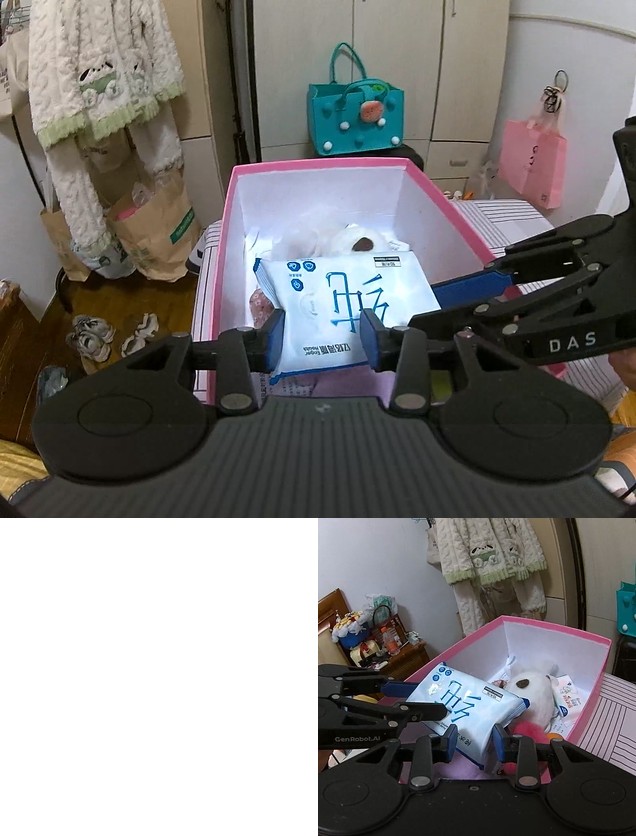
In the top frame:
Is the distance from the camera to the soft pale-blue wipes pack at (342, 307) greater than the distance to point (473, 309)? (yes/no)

yes

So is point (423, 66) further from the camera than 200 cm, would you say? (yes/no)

no

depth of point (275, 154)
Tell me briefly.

Somewhere near 104.5 cm.

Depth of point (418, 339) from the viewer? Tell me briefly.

Point (418, 339) sits about 9.8 cm away.

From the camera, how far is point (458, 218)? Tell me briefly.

Point (458, 218) sits about 24.8 cm away.

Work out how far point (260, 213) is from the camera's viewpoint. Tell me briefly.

It's about 35.0 cm away.

